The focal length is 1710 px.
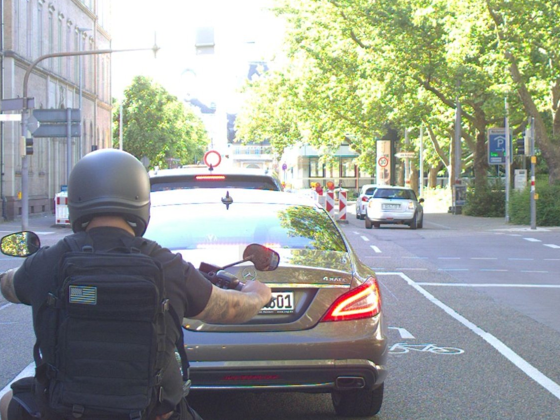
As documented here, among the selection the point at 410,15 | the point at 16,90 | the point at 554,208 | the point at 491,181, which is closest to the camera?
the point at 554,208

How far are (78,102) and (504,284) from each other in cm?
5279

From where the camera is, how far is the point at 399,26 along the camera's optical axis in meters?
70.9

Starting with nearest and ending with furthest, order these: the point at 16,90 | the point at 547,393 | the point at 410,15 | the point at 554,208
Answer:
the point at 547,393 → the point at 554,208 → the point at 16,90 → the point at 410,15

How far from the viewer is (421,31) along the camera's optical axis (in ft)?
232

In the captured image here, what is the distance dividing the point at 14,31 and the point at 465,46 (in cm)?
1581

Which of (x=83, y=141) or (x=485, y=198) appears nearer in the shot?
(x=485, y=198)

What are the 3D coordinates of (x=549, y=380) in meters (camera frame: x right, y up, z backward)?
(2.05, -1.29, -13.01)

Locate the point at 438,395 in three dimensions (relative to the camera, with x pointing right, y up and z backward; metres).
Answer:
(1.11, -1.29, -11.98)

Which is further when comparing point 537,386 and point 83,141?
point 83,141

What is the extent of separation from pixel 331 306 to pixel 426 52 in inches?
2402

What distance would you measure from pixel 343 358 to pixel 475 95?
59853 mm

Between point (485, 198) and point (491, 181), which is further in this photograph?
point (491, 181)

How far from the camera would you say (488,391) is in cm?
1221

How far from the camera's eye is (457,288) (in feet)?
78.4

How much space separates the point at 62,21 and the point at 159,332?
67.1 m

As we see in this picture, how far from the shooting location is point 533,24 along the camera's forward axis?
6387cm

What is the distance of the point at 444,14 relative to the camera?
60.5 meters

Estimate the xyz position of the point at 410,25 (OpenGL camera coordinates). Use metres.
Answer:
(5.38, 7.54, -70.54)

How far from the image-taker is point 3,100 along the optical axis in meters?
57.4

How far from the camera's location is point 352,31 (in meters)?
76.1

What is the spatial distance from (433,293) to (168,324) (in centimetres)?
1792

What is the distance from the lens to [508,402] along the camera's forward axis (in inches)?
460
